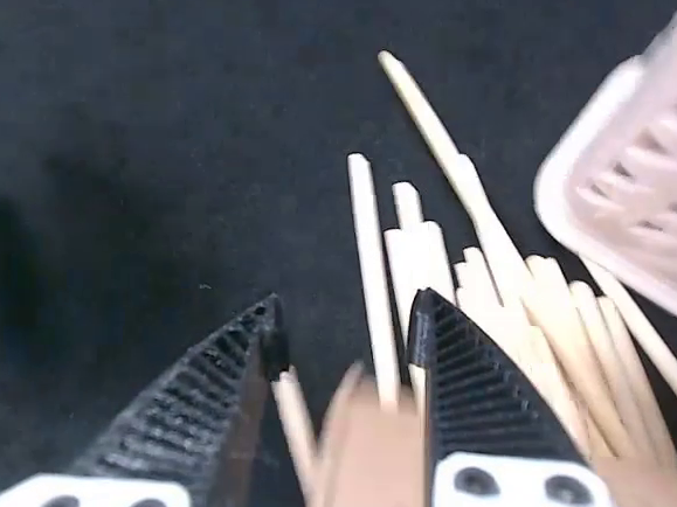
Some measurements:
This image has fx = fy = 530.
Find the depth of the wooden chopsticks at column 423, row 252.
18.4 cm
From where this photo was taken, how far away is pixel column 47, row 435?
19.7 cm
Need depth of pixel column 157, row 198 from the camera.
20.8 cm
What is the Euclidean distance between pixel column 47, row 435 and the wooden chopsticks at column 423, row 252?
15.3 cm
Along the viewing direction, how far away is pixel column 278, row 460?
18.0 cm
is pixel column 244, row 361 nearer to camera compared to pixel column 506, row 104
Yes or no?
yes
